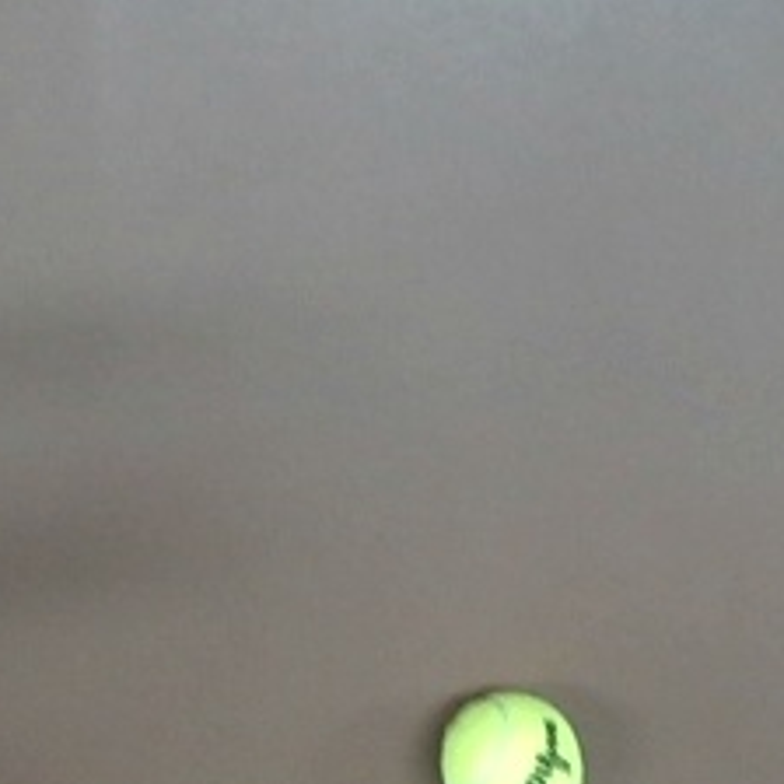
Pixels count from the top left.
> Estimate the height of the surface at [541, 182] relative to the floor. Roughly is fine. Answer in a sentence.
It's 0 centimeters up.
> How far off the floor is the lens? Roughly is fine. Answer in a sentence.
The camera is at 63 centimeters.
